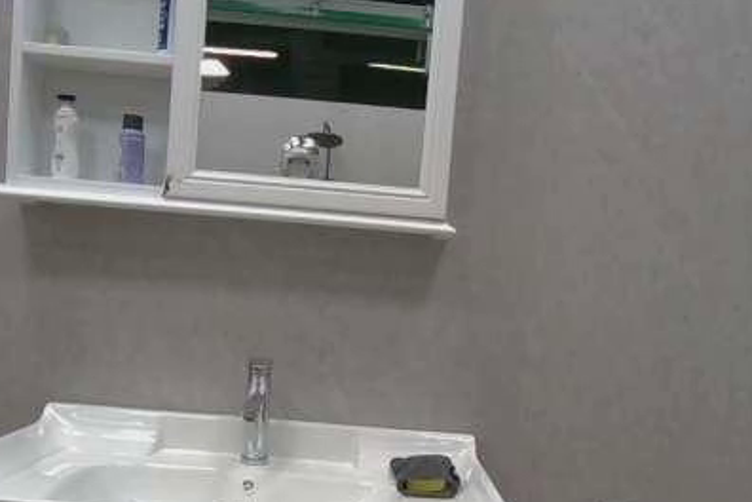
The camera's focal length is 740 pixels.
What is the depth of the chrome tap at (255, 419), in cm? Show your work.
Actual size ≈ 17.7 cm
Opposite edges: (254, 465), (257, 358)
Size in the image = √((257 − 254)² + (465 − 358)²) = 107 px
Distance from the camera = focal length × actual size ÷ size in the image = 740 × 17.7 ÷ 107 = 122.4 cm
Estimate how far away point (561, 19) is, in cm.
114.3
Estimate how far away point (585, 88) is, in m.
1.155
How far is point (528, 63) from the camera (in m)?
1.156
